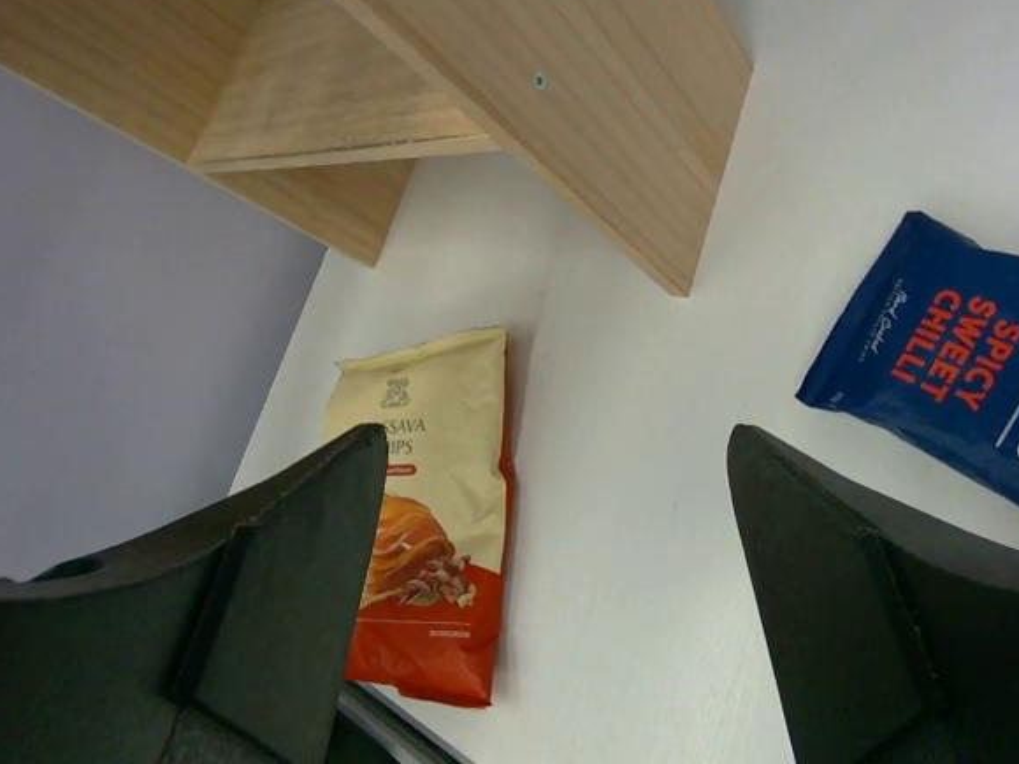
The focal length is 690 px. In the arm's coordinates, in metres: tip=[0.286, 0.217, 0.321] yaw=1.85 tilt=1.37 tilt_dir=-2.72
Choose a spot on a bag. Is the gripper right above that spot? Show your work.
Bag: at (970, 350)
Spot straight below the gripper: (878, 585)
Gap right in the image ≈ 0.075 m
Gap up in the image ≈ 0.111 m
Image right, in the arm's axes = (cos(yaw), sin(yaw)) = (cos(1.85), sin(1.85)) = (-0.276, 0.961)
Image up, in the arm's axes = (-sin(yaw), cos(yaw)) = (-0.961, -0.276)
Move = gap right × image right + gap up × image up = 0.075 × (-0.276, 0.961) + 0.111 × (-0.961, -0.276) = (-0.127, 0.041) m
Target = tip + move = (0.286, 0.217) + (-0.127, 0.041) = (0.159, 0.258) m
Distance to move = √((-0.127)² + 0.041²) = 0.133 m
Lined up (within 0.02 m)? 0.133 ≥ 0.02, so no
